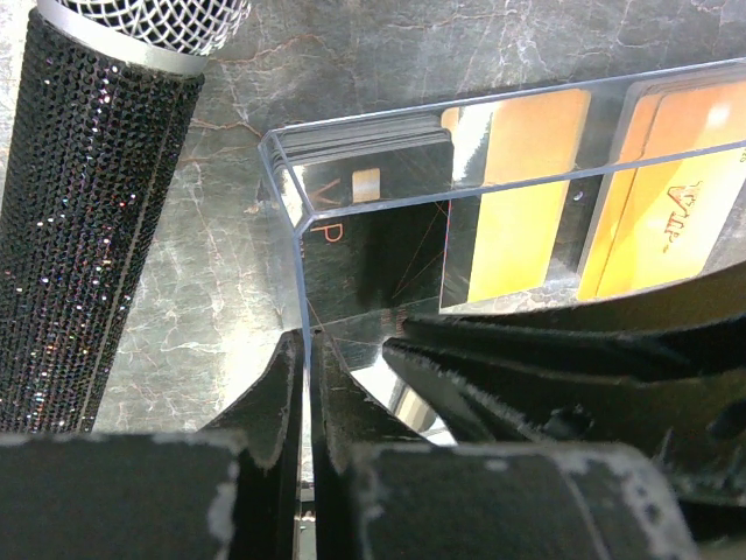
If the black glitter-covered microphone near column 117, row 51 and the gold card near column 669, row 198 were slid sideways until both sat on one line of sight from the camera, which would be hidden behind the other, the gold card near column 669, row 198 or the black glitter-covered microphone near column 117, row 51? the gold card
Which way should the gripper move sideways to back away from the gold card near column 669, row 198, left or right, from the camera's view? left
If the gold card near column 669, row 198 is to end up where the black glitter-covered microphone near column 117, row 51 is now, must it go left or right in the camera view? left
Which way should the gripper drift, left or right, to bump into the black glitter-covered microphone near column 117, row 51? left
